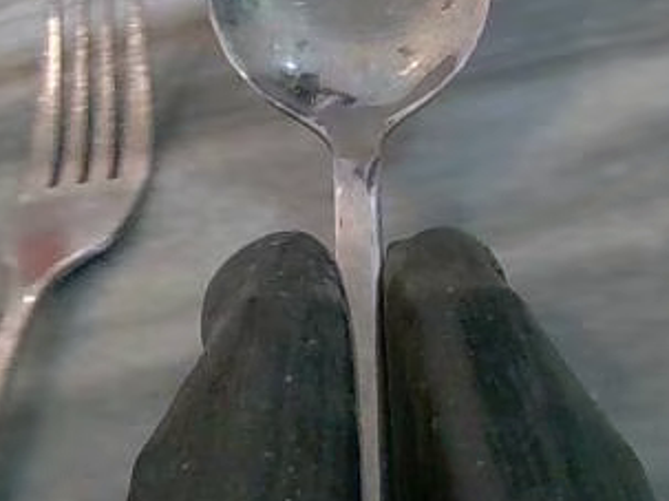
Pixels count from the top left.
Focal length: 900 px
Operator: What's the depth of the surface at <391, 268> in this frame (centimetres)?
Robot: 9.8 centimetres.
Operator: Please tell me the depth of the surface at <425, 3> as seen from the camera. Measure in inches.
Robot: 5.0 inches.
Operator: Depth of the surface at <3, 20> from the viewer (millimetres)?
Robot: 195 millimetres.
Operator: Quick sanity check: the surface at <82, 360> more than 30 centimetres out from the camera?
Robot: Nope.
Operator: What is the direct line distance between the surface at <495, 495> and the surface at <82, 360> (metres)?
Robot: 0.078 metres.
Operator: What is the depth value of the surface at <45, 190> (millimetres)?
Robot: 148 millimetres.
